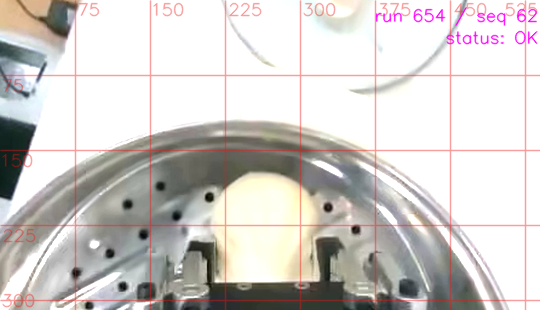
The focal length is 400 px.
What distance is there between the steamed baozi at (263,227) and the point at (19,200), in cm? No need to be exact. distance from the steamed baozi at (263,227) to the point at (19,200) is roughly 30 centimetres
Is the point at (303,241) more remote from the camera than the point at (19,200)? No
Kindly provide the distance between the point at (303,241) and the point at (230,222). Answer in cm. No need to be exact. The actual distance between the point at (303,241) and the point at (230,222) is close to 4 centimetres.
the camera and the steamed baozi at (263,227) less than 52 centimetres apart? Yes
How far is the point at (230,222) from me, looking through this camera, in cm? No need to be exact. The point at (230,222) appears at a camera distance of 23 centimetres.
